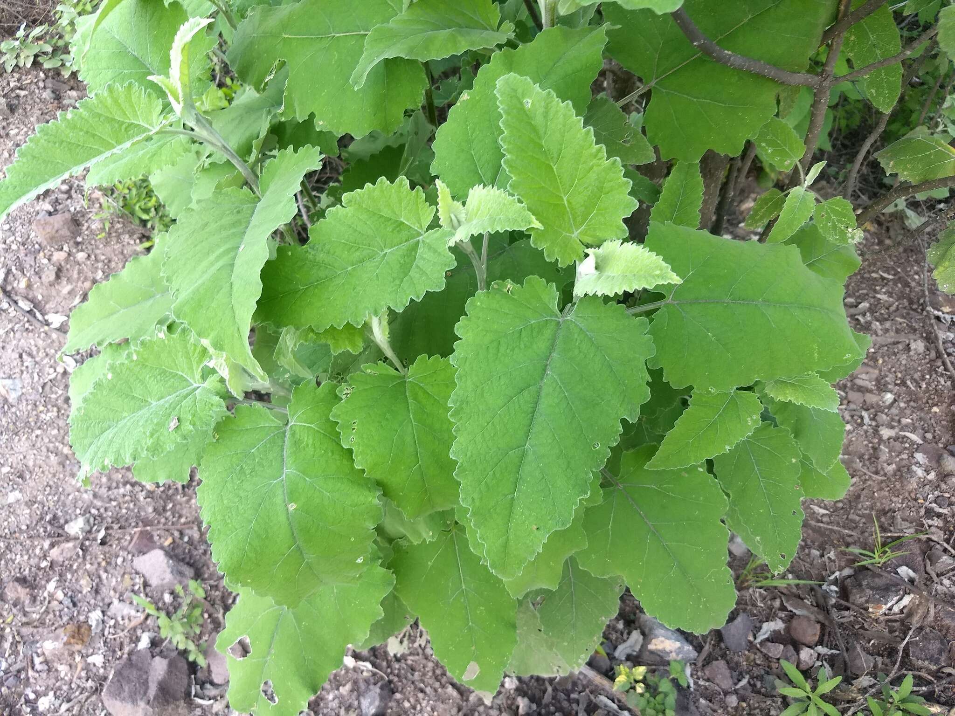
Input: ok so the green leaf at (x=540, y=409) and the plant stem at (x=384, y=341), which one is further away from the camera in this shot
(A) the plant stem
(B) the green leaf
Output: A
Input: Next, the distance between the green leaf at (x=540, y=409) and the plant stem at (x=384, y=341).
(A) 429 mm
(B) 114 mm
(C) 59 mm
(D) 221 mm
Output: B
